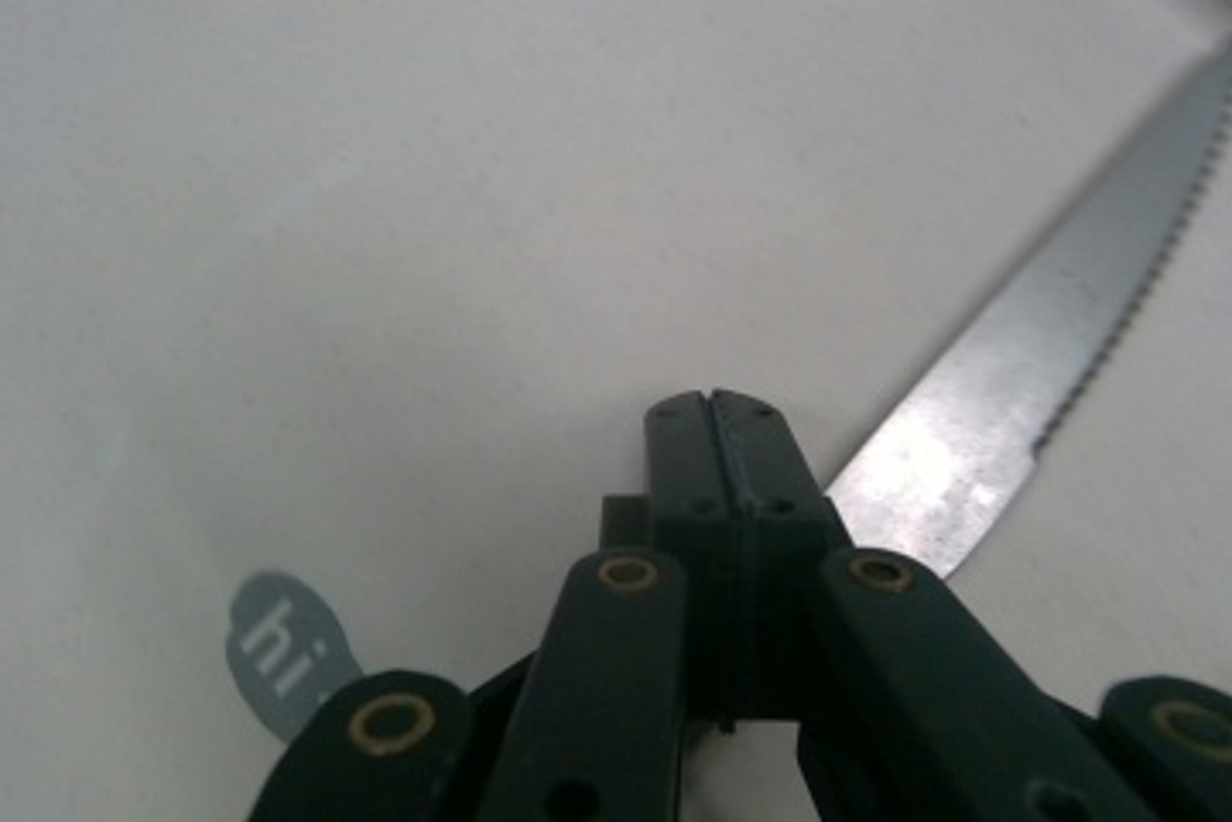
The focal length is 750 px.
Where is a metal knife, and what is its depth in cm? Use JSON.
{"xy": [925, 488], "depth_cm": 10.7}
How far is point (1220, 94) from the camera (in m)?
0.113
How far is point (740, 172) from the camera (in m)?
0.119
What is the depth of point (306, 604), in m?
0.114
